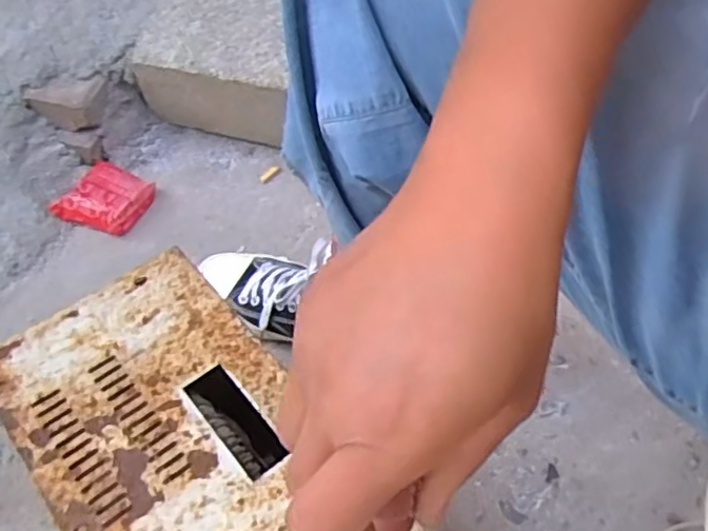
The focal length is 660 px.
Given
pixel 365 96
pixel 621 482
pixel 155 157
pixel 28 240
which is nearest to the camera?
pixel 365 96

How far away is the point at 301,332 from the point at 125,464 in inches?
9.35

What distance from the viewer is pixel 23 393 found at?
0.428m

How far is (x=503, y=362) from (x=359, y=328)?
44mm

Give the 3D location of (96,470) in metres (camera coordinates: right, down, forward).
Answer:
(-0.155, 0.124, 0.399)

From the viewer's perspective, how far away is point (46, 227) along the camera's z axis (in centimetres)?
78.5

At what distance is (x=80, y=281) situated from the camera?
0.764m

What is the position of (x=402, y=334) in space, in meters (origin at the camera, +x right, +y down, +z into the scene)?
(0.015, 0.021, 0.197)

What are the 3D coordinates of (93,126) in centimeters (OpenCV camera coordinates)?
(-32.4, -17.2, 82.3)

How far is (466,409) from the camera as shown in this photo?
0.627ft

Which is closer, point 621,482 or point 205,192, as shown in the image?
point 621,482

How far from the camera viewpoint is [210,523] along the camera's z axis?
383 millimetres

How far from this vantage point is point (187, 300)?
478 millimetres

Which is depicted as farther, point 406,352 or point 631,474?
point 631,474

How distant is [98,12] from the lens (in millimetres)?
836

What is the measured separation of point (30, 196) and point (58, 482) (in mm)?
492

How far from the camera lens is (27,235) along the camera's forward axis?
2.531 feet

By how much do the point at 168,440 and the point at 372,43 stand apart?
26.8cm

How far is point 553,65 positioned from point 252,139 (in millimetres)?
700

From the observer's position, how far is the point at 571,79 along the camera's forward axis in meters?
0.221

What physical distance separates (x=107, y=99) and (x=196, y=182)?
149 mm

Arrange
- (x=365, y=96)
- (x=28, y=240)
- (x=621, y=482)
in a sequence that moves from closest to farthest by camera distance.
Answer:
(x=365, y=96) < (x=621, y=482) < (x=28, y=240)

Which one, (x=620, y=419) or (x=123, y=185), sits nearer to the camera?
(x=620, y=419)
